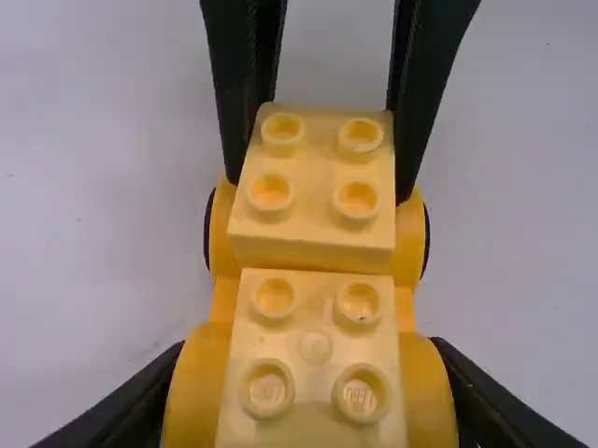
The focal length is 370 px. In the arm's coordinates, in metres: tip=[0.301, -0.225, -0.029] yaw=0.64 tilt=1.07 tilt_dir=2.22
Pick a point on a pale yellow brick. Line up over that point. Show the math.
Pale yellow brick: pixel (314, 365)
Spot straight below the gripper: (308, 359)
Error right in the picture ≈ 0.001 m
Error up in the picture ≈ -0.009 m
Picture right, in the arm's axes = (cos(yaw), sin(yaw)) = (cos(0.64), sin(0.64)) = (0.802, 0.597)
Picture up, in the arm's axes = (-sin(yaw), cos(yaw)) = (-0.597, 0.802)
Move = error right · picture right + error up · picture up = 0.001 · (0.802, 0.597) + (-0.009) · (-0.597, 0.802) = (0.006, -0.007) m
Goal = tip + move = (0.301, -0.225) + (0.006, -0.007) = (0.307, -0.232) m
Distance to move = √(0.006² + (-0.007)²) = 0.009 m
Lined up to begin with (within 0.02 m)? 0.009 < 0.02, so yes
